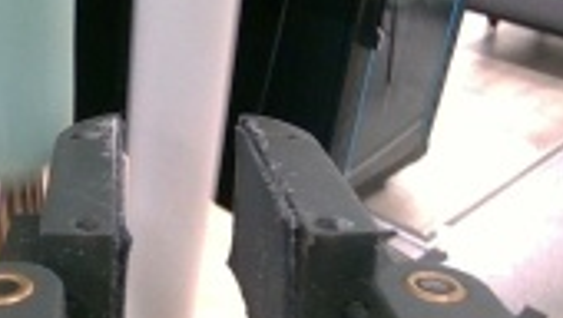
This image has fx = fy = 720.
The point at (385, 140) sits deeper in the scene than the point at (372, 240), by 200 cm.
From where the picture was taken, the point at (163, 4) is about 13 cm away.
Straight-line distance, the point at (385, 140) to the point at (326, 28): 60 cm.
